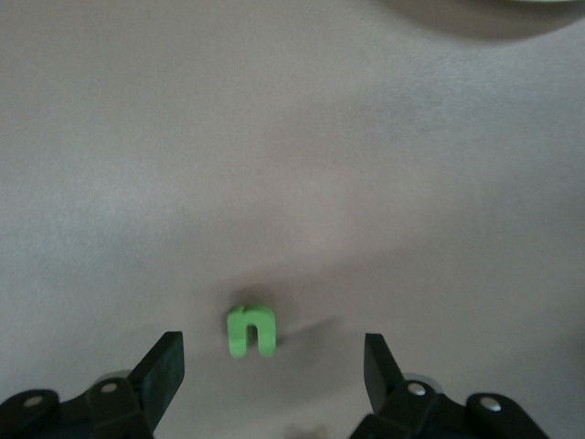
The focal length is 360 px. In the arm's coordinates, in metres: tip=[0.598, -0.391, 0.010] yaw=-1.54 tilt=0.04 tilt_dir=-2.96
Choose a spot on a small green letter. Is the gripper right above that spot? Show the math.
Small green letter: at (259, 315)
Spot straight below the gripper: (274, 347)
Error right in the image ~ -0.006 m
Error up in the image ~ 0.017 m
Image right, in the arm's axes = (cos(yaw), sin(yaw)) = (cos(-1.54), sin(-1.54)) = (0.031, -1.000)
Image up, in the arm's axes = (-sin(yaw), cos(yaw)) = (1.000, 0.031)
Move = error right * image right + error up * image up = -0.006 * (0.031, -1.000) + 0.017 * (1.000, 0.031) = (0.017, 0.007) m
Goal = tip + move = (0.598, -0.391) + (0.017, 0.007) = (0.615, -0.384) m
Length of the move = sqrt(0.017**2 + 0.007**2) = 0.018 m
Lined up (within 0.02 m)? 0.018 < 0.02, so yes
